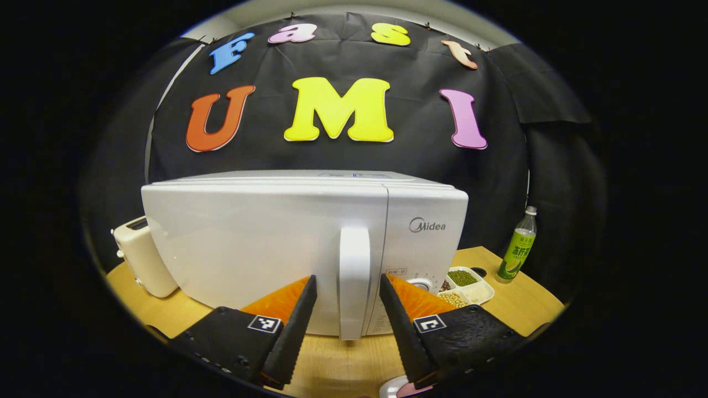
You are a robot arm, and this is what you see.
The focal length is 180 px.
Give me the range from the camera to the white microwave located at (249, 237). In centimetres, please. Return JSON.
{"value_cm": 12.0}
